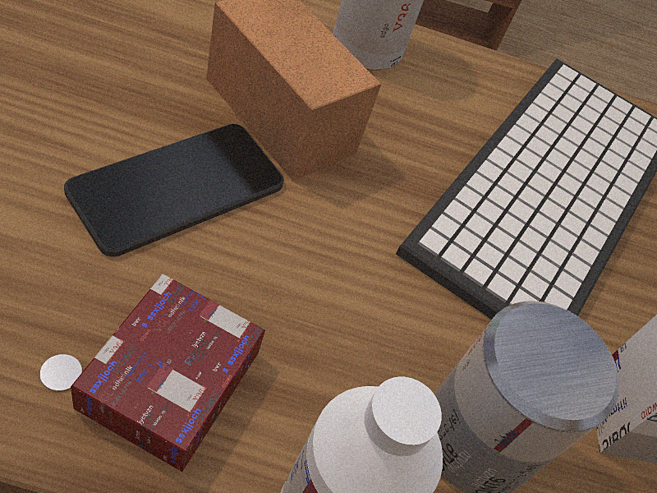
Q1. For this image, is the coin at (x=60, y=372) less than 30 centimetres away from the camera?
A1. nope

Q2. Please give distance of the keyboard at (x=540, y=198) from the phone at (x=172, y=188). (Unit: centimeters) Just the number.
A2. 28.3

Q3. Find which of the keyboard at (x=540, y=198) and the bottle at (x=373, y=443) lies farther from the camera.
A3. keyboard

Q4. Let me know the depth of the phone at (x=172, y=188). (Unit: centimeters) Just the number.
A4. 51.8

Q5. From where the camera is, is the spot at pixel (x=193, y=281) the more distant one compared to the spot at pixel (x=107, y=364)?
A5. yep

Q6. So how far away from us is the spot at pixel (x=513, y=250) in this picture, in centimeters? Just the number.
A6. 54.2

